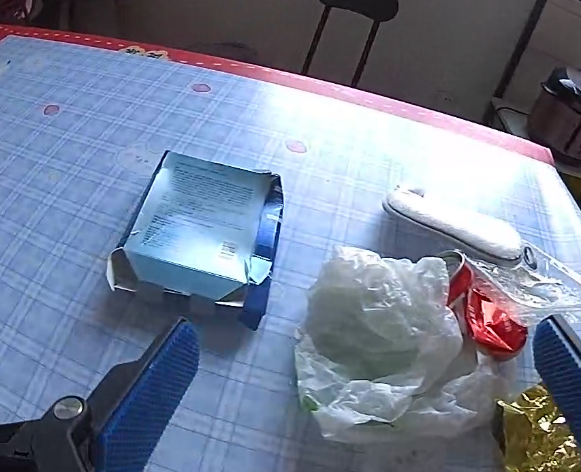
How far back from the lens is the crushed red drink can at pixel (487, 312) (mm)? Roughly 301 millimetres
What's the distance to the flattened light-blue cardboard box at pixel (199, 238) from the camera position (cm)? Roughly 36.9 centimetres
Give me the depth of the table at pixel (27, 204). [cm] Roughly 39.6 centimetres
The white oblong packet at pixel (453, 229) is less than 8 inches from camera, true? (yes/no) No
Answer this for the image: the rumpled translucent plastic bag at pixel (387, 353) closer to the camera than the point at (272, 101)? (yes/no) Yes
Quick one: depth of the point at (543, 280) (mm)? Roughly 336 millimetres
